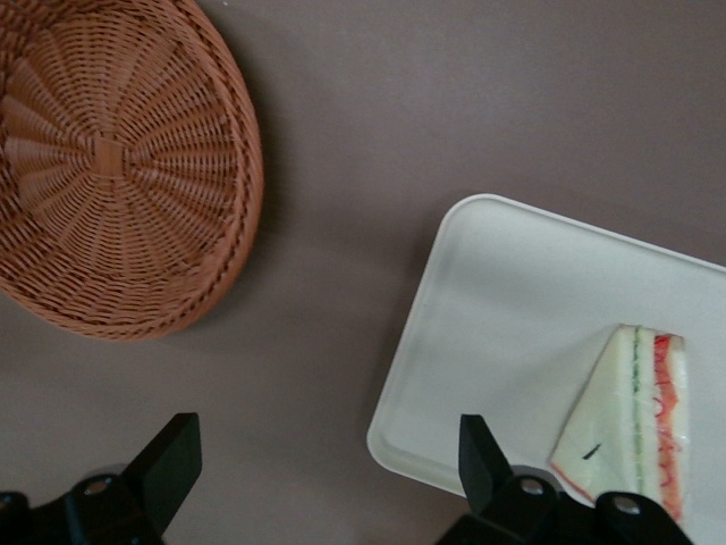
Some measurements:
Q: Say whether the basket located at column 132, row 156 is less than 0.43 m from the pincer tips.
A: yes
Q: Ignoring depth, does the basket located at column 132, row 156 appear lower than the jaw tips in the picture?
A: no
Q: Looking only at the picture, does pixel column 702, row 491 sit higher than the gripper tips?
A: no
